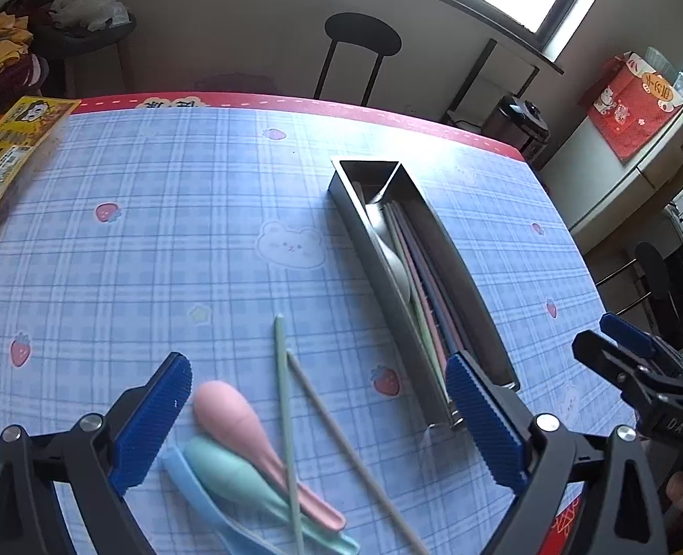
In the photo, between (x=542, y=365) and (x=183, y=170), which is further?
(x=542, y=365)

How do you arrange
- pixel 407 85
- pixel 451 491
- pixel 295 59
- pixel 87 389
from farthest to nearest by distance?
pixel 407 85 > pixel 295 59 > pixel 451 491 > pixel 87 389

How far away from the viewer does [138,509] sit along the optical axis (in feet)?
0.500

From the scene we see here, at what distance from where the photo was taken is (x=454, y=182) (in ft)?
1.496

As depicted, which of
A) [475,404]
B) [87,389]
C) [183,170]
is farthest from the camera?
[183,170]

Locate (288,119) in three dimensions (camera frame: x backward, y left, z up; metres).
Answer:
(-0.405, 0.071, 0.218)

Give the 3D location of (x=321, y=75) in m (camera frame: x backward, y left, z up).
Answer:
(-0.907, 0.055, 0.654)

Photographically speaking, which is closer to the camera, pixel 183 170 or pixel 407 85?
pixel 183 170

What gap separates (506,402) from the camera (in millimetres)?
78

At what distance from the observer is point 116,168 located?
10.94 inches

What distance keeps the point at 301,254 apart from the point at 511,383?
23.9 cm

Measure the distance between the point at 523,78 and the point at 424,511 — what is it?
176.0 cm

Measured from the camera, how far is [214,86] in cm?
93.5

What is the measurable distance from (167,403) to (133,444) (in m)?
0.025

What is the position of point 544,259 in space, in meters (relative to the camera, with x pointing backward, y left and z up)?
(-0.448, -0.328, 0.026)

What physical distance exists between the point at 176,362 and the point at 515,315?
0.383 metres

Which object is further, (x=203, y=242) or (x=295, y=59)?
(x=295, y=59)

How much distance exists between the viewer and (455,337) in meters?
0.309

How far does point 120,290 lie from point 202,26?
102.7 cm

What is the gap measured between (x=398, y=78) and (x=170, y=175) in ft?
3.970

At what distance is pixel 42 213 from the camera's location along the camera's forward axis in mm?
221

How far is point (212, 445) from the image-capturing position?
189mm

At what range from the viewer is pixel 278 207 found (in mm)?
323
